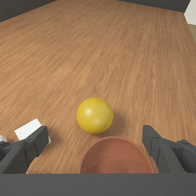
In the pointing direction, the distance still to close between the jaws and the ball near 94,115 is 87 mm.
